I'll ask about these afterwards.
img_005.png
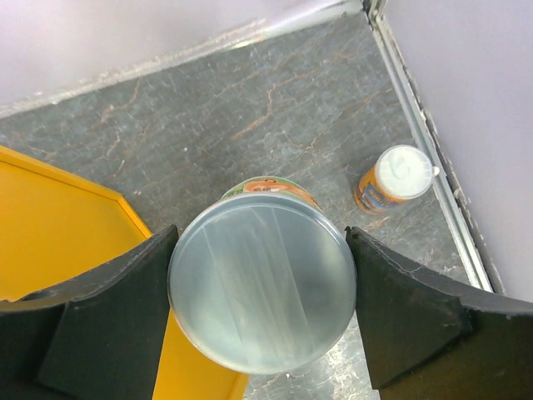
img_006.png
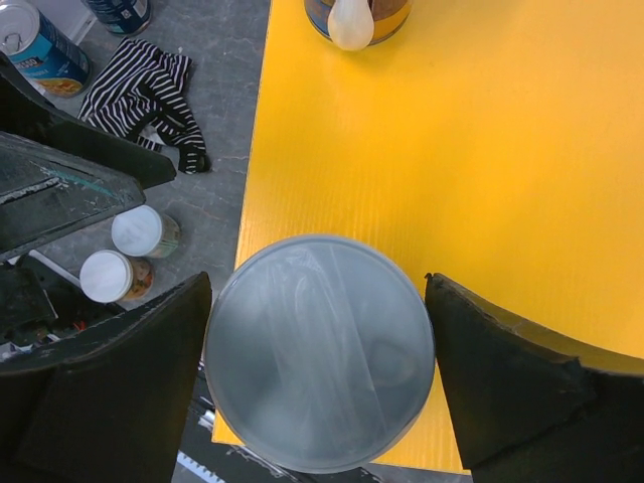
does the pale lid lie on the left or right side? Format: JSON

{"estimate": "left"}

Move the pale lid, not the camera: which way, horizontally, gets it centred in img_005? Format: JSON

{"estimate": "left"}

